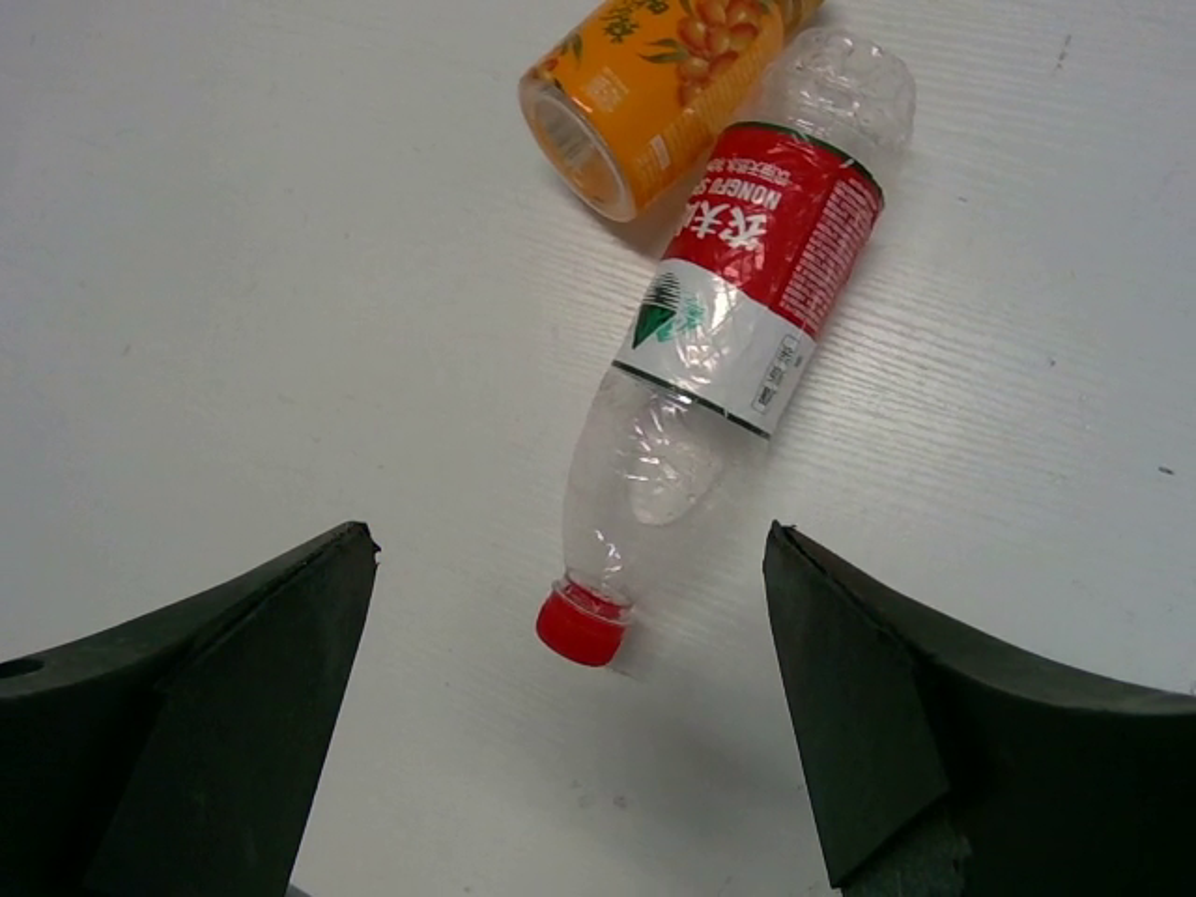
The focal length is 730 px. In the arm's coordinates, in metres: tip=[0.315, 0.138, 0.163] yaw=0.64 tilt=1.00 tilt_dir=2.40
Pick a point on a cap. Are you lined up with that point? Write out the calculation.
Cap: pixel (580, 625)
Where the gripper would land if lowered straight down: (670, 533)
Gap right in the picture ≈ -0.031 m
Gap up in the picture ≈ -0.033 m
Picture right, in the arm's axes = (cos(yaw), sin(yaw)) = (cos(0.64), sin(0.64)) = (0.802, 0.597)
Picture up, in the arm's axes = (-sin(yaw), cos(yaw)) = (-0.597, 0.802)
Move = gap right × picture right + gap up × picture up = -0.031 × (0.802, 0.597) + (-0.033) × (-0.597, 0.802) = (-0.005, -0.045) m
New position = tip + move = (0.315, 0.138) + (-0.005, -0.045) = (0.310, 0.093) m
Distance to move = √((-0.005)² + (-0.045)²) = 0.045 m
Lined up (within 0.02 m)? 0.045 ≥ 0.02, so no
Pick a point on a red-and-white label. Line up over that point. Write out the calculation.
Red-and-white label: pixel (782, 210)
Where the gripper would land if lowered straight down: (670, 533)
Gap right in the picture ≈ 0.041 m
Gap up in the picture ≈ 0.103 m
Picture right, in the arm's axes = (cos(yaw), sin(yaw)) = (cos(0.64), sin(0.64)) = (0.802, 0.597)
Picture up, in the arm's axes = (-sin(yaw), cos(yaw)) = (-0.597, 0.802)
Move = gap right × picture right + gap up × picture up = 0.041 × (0.802, 0.597) + 0.103 × (-0.597, 0.802) = (-0.029, 0.107) m
New position = tip + move = (0.315, 0.138) + (-0.029, 0.107) = (0.286, 0.245) m
Distance to move = √((-0.029)² + 0.107²) = 0.111 m
Lined up before moving (within 0.02 m)? 0.111 ≥ 0.02, so no
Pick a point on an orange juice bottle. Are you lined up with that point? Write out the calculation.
Orange juice bottle: pixel (641, 85)
Where the gripper would land if lowered straight down: (670, 533)
Gap right in the picture ≈ -0.002 m
Gap up in the picture ≈ 0.146 m
Picture right, in the arm's axes = (cos(yaw), sin(yaw)) = (cos(0.64), sin(0.64)) = (0.802, 0.597)
Picture up, in the arm's axes = (-sin(yaw), cos(yaw)) = (-0.597, 0.802)
Move = gap right × picture right + gap up × picture up = -0.002 × (0.802, 0.597) + 0.146 × (-0.597, 0.802) = (-0.089, 0.116) m
New position = tip + move = (0.315, 0.138) + (-0.089, 0.116) = (0.226, 0.254) m
Distance to move = √((-0.089)² + 0.116²) = 0.146 m
Lined up (within 0.02 m)? 0.146 ≥ 0.02, so no
